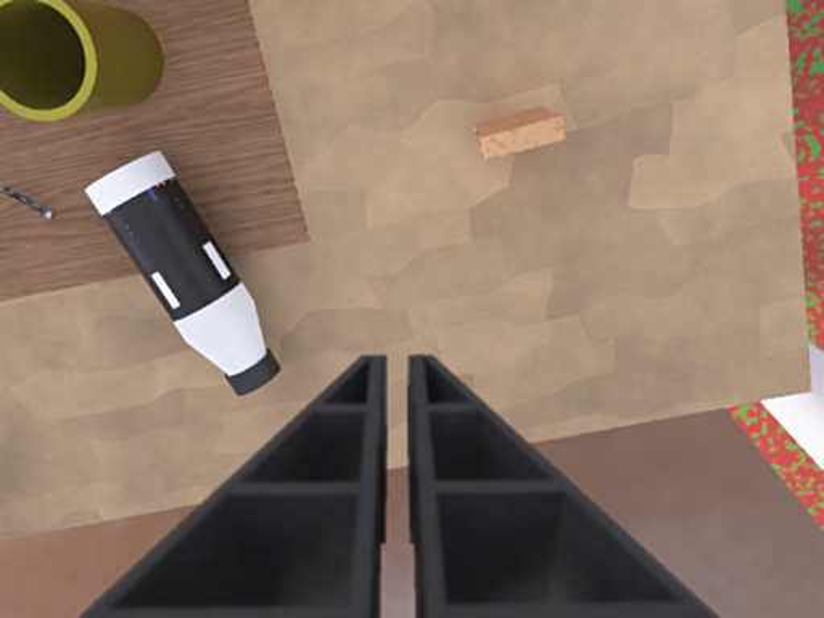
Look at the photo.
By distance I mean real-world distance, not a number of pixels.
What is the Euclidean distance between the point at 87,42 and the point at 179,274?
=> About 12.0 cm
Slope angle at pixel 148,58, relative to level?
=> About 88 degrees
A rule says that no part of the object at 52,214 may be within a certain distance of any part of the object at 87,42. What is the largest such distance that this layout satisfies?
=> About 7.0 cm
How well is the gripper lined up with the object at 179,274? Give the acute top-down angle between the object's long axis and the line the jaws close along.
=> About 62 degrees
